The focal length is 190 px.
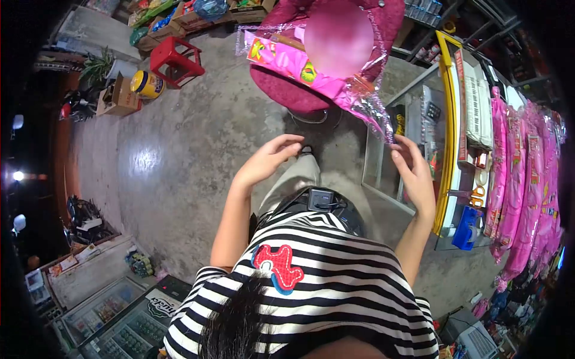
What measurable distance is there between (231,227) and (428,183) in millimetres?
373

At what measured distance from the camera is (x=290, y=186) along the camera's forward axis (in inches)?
22.92

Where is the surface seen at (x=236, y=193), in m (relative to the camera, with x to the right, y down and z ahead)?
(-0.097, 0.016, 0.328)

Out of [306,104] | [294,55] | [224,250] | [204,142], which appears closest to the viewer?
[224,250]

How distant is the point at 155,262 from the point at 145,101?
2.154 meters

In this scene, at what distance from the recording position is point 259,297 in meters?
0.160

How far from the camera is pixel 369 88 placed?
0.441 metres

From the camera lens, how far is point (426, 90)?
43.0 centimetres

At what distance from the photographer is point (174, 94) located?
144.3 centimetres

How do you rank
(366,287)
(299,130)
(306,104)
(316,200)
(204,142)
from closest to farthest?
(366,287) → (316,200) → (306,104) → (299,130) → (204,142)

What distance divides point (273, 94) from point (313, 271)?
0.530m

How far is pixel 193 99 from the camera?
4.666 ft

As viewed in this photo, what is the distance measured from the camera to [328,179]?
4.332 ft

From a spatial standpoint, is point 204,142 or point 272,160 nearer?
point 272,160

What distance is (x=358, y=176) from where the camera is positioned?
131.5cm

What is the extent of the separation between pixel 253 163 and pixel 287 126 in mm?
1083

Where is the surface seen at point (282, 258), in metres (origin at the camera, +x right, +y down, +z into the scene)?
(-0.008, 0.083, 0.198)

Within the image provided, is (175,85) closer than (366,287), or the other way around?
(366,287)

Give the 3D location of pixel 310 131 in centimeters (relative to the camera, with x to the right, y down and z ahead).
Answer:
(15.2, -38.5, 128.8)

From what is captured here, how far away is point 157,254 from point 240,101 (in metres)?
2.138

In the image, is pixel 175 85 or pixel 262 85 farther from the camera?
pixel 175 85

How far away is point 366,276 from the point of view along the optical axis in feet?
0.611

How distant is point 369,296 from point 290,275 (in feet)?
0.303
